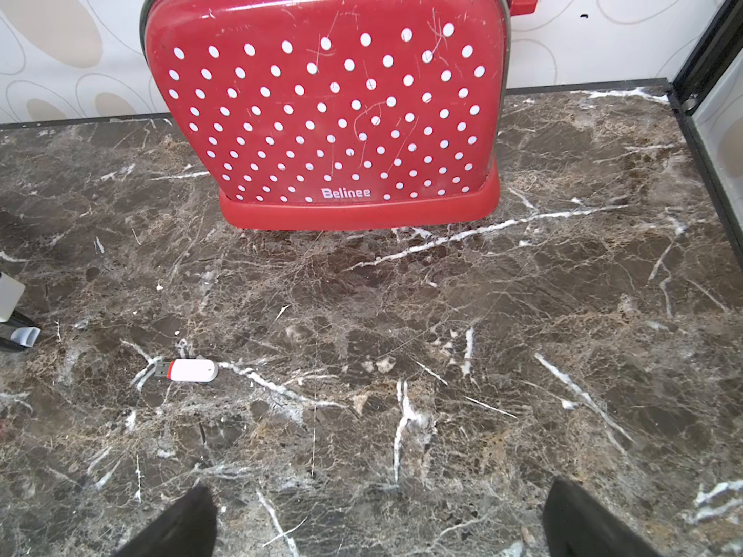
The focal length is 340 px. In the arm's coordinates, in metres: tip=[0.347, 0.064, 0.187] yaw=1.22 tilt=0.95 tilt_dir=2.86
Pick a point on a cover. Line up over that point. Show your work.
Cover: pixel (25, 337)
Where the gripper would land: (407, 500)
Gap right in the image ≈ -0.372 m
Gap up in the image ≈ 0.127 m
Image right, in the arm's axes = (cos(yaw), sin(yaw)) = (cos(1.22), sin(1.22)) = (0.344, 0.939)
Image up, in the arm's axes = (-sin(yaw), cos(yaw)) = (-0.939, 0.344)
Move = gap right * image right + gap up * image up = -0.372 * (0.344, 0.939) + 0.127 * (-0.939, 0.344) = (-0.247, -0.306) m
Goal = tip + move = (0.347, 0.064) + (-0.247, -0.306) = (0.100, -0.242) m
Length of the move = sqrt((-0.247)^2 + (-0.306)^2) = 0.393 m
Already lined up (within 0.02 m)? 0.393 >= 0.02, so no
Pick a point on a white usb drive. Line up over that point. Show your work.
White usb drive: pixel (190, 370)
Where the gripper would land: (407, 500)
Gap right in the image ≈ -0.188 m
Gap up in the image ≈ 0.091 m
Image right, in the arm's axes = (cos(yaw), sin(yaw)) = (cos(1.22), sin(1.22)) = (0.344, 0.939)
Image up, in the arm's axes = (-sin(yaw), cos(yaw)) = (-0.939, 0.344)
Move = gap right * image right + gap up * image up = -0.188 * (0.344, 0.939) + 0.091 * (-0.939, 0.344) = (-0.150, -0.145) m
Goal = tip + move = (0.347, 0.064) + (-0.150, -0.145) = (0.197, -0.081) m
Length of the move = sqrt((-0.150)^2 + (-0.145)^2) = 0.209 m
Already lined up (within 0.02 m)? 0.209 >= 0.02, so no
